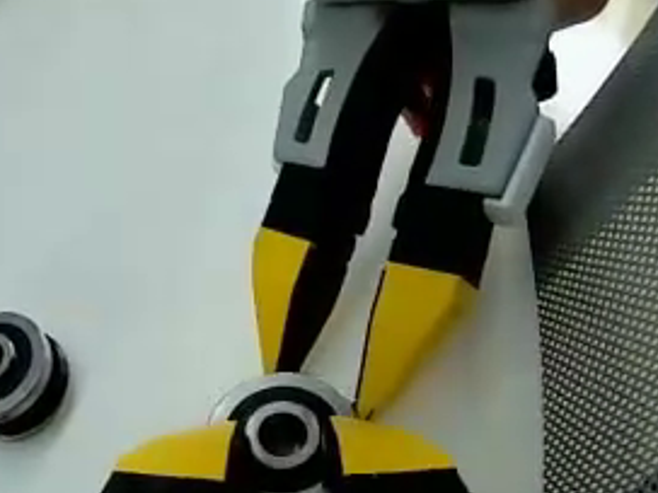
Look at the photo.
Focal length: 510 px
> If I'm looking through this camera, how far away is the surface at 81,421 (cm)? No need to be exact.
About 14 centimetres.
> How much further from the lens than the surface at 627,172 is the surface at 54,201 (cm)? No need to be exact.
About 3 centimetres.
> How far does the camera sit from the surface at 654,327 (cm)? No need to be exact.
About 16 centimetres.
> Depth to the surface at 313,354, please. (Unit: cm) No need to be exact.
About 17 centimetres.
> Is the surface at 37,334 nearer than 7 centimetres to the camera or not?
No.
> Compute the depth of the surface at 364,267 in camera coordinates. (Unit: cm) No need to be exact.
About 19 centimetres.
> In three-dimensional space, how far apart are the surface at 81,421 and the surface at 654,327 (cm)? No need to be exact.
About 20 centimetres.
